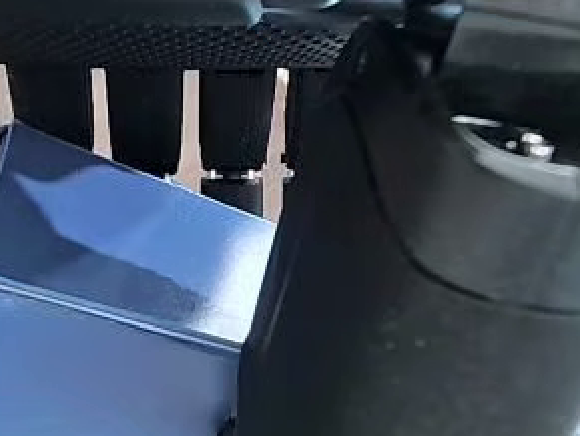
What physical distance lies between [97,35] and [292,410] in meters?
0.06

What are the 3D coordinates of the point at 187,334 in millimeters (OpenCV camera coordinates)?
(-15, 17, 89)

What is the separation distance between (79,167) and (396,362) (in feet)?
0.22

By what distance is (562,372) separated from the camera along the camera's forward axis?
66 mm

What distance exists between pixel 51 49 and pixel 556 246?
6.5 cm

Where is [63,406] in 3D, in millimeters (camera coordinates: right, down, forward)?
(-36, 30, 95)

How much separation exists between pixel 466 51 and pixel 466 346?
0.03 m

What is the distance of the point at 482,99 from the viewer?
6.0 cm

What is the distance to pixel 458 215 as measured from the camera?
5.7 cm

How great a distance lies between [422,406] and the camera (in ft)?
0.23

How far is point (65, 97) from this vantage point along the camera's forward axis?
11.9cm

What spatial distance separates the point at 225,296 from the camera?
0.10 m

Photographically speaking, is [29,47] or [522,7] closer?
[522,7]

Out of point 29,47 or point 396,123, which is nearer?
point 396,123

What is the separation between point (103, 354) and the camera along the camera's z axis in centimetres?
8.8

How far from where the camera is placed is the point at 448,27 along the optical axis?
57 mm

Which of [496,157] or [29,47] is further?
[29,47]

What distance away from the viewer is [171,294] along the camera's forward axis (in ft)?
0.31

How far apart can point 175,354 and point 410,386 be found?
0.04 meters

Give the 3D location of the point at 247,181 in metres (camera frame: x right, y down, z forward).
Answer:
(-0.010, -0.009, 0.148)
